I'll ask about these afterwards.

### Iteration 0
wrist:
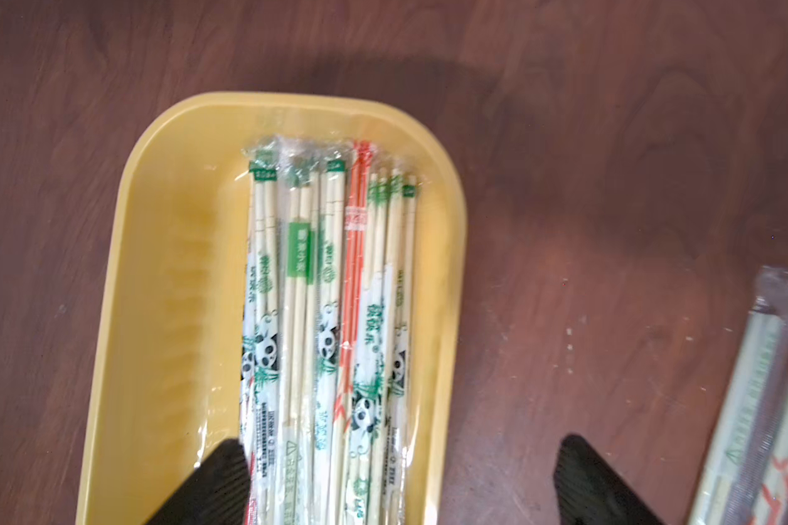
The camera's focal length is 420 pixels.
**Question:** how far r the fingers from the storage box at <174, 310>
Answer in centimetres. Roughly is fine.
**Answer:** 19 cm.

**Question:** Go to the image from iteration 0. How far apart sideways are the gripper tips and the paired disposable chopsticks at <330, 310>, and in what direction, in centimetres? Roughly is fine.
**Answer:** 4 cm to the left.


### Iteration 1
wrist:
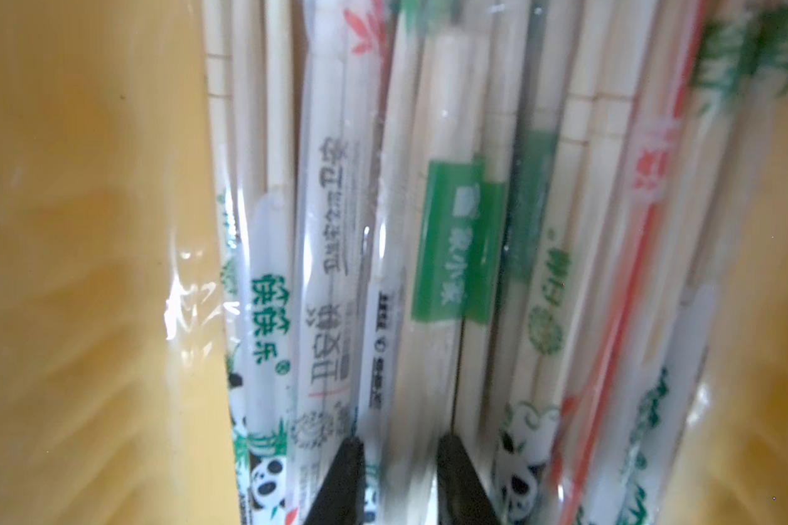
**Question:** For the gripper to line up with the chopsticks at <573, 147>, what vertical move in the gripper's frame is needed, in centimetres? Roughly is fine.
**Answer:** 7 cm up.

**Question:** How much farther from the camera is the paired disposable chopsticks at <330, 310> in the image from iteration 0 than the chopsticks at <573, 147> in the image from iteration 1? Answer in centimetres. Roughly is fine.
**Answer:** 15 cm.

